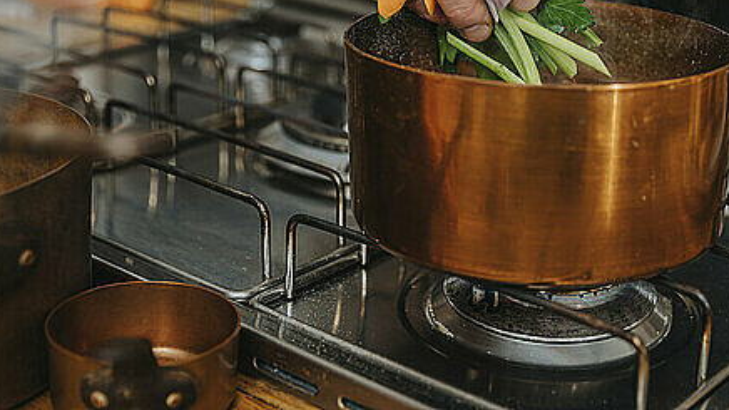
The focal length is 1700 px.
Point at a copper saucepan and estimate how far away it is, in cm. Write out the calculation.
Position in the image: (545, 154)
Edges: (351, 158), (726, 148)
Apparent size = sqrt((726 - 351)**2 + (158 - 148)**2) = 375 px
Physical size ~ 19.5 cm
Depth = focal length * physical size / apparent size = 1700 * 19.5 / 375 = 88.4 cm
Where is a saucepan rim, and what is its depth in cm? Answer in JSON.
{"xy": [574, 84], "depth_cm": 91.0}
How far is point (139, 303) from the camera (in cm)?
92.8
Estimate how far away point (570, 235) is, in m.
0.881
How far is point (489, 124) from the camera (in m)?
0.867
